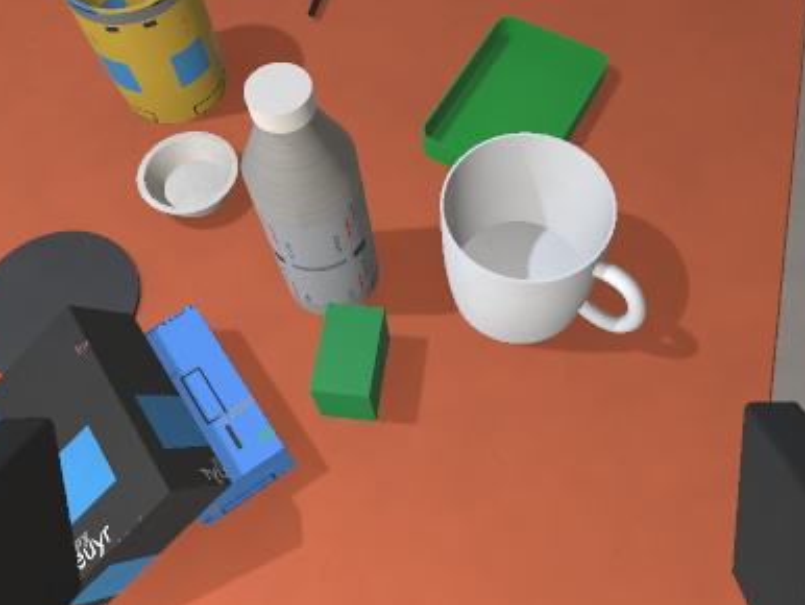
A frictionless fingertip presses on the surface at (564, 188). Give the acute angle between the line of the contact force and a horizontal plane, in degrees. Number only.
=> 2
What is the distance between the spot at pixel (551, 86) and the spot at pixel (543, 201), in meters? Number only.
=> 0.12
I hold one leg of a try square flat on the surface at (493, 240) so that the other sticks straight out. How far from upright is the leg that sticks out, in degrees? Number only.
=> 1
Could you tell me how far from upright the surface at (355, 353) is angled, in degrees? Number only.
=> 90
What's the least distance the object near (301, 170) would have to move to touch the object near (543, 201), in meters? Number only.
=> 0.04
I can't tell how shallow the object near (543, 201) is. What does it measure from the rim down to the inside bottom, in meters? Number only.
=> 0.09
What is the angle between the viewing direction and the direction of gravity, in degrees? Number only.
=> 25
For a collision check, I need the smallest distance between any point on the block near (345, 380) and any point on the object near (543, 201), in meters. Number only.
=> 0.04
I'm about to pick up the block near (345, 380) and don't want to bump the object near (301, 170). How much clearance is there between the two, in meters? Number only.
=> 0.01
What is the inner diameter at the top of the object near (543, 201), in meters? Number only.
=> 0.09
